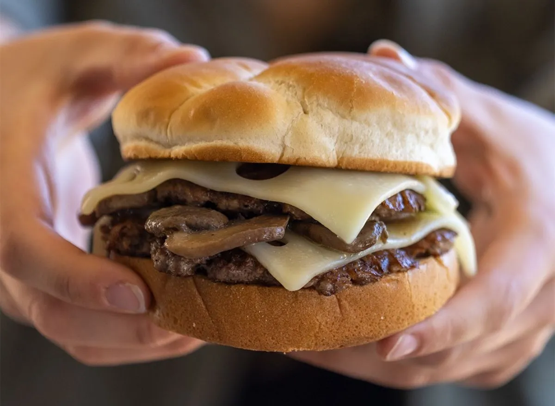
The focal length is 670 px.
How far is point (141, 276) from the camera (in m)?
0.213
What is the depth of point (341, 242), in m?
0.196
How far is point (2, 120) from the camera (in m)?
0.259
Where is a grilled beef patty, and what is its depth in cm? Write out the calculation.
Pixel: (242, 209)
Endpoints: (81, 218), (450, 248)
Size in the image = √((450 − 81)² + (248 − 218)²) = 370 px
Actual size ≈ 11.3 cm
Depth = focal length × actual size ÷ size in the image = 670 × 11.3 ÷ 370 = 20.5 cm
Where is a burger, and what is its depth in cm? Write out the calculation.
Pixel: (286, 201)
Endpoints: (89, 192), (455, 209)
Size in the image = √((455 − 89)² + (209 − 192)²) = 366 px
Actual size ≈ 10.9 cm
Depth = focal length × actual size ÷ size in the image = 670 × 10.9 ÷ 366 = 20.0 cm
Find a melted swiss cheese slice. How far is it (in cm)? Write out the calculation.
Pixel: (317, 202)
Endpoints: (87, 193), (467, 229)
Size in the image = √((467 − 87)² + (229 − 193)²) = 382 px
Actual size ≈ 11.3 cm
Depth = focal length × actual size ÷ size in the image = 670 × 11.3 ÷ 382 = 19.8 cm
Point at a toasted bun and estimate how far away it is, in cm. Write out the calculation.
Pixel: (296, 308)
Endpoints: (151, 311), (451, 294)
Size in the image = √((451 − 151)² + (311 − 294)²) = 300 px
Actual size ≈ 8.9 cm
Depth = focal length × actual size ÷ size in the image = 670 × 8.9 ÷ 300 = 19.9 cm
